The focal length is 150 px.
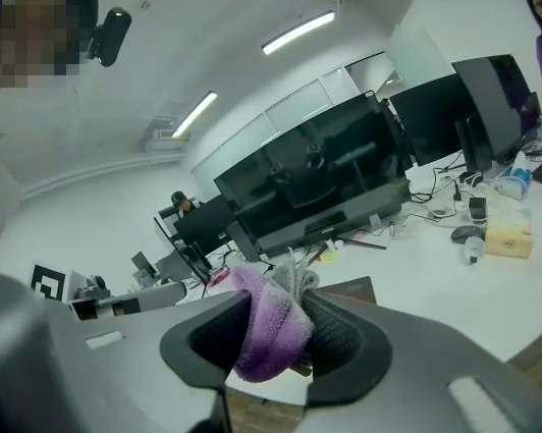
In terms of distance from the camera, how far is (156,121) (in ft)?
8.51

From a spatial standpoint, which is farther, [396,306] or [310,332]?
[396,306]

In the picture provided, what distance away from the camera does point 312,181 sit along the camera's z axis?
0.48m

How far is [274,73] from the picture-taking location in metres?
2.37

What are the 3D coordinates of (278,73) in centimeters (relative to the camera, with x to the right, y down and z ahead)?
(12.5, -278.9, 234.5)

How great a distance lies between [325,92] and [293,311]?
3.33 meters

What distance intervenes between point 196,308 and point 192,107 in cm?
423.7

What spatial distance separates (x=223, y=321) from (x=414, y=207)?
0.75m

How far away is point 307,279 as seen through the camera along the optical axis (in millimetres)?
106

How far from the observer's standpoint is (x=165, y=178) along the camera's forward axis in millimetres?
3400

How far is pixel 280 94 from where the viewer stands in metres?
2.50

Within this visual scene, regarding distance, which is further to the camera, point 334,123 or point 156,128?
point 156,128

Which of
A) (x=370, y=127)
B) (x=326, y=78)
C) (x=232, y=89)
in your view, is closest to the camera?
(x=370, y=127)

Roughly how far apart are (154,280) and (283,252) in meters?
1.78

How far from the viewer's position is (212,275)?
3.049 ft

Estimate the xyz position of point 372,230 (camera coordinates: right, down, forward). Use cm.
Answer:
(40.2, 5.9, 54.2)

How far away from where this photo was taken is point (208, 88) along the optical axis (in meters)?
2.62

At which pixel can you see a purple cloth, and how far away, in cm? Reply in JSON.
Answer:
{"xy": [262, 341], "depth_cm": 8.1}
